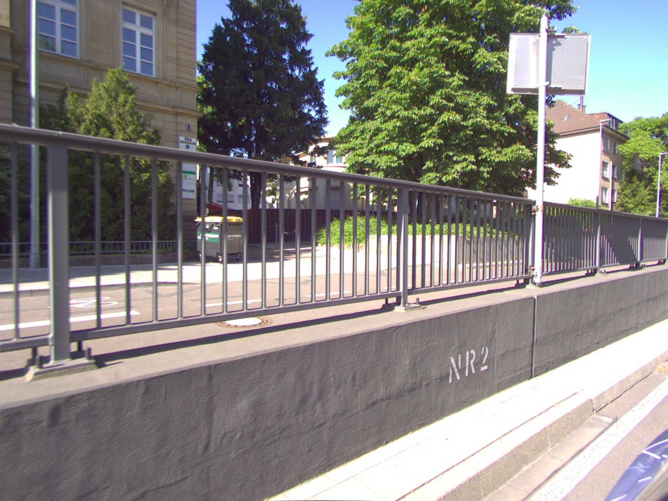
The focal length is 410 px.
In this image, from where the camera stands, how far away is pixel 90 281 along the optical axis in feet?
24.6

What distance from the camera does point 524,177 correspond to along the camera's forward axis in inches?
718

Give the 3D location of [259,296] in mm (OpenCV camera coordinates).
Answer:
(-1324, 770, 7248)

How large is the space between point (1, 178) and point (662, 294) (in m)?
15.2

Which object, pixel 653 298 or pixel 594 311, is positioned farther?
pixel 653 298

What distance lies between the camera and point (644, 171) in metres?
48.4

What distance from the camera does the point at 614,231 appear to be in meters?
7.09

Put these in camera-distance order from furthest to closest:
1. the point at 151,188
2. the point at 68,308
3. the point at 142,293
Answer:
the point at 151,188, the point at 142,293, the point at 68,308

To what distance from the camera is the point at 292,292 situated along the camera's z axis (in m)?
7.74

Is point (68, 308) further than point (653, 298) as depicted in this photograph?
No

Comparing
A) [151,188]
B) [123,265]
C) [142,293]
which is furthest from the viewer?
[151,188]

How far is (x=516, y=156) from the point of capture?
48.3 feet

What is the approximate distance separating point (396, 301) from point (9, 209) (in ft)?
36.4

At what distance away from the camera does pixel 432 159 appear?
1497 centimetres

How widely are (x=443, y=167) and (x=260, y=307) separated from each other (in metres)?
10.5

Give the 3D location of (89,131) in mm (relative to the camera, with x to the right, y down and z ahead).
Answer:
(-1076, -504, 1788)

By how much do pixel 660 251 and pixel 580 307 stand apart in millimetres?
5758

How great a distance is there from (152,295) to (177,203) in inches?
370

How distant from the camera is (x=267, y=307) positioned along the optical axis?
6.31 meters

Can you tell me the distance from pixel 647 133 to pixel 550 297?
55182 mm

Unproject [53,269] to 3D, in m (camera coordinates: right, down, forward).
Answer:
(-6.19, 0.41, 8.97)

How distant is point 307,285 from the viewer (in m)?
8.66

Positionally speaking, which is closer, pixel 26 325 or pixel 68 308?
pixel 26 325
